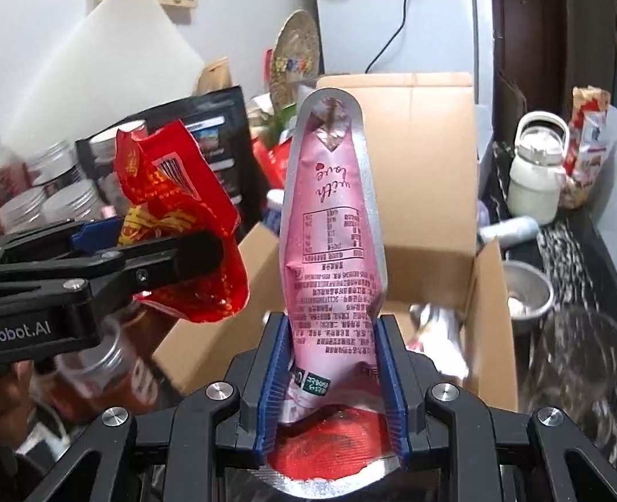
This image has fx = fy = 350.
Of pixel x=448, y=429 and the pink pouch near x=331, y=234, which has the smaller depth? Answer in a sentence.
Pixel x=448, y=429 is closer to the camera.
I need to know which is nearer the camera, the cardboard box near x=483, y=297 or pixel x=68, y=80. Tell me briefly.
Going with the cardboard box near x=483, y=297.
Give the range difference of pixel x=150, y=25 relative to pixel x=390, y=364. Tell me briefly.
About 0.364 meters further away.
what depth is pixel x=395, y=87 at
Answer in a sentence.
The depth is 0.439 meters.
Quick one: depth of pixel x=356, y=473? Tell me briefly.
0.085 meters or so.
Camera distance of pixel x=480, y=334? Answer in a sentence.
Its depth is about 0.275 meters.
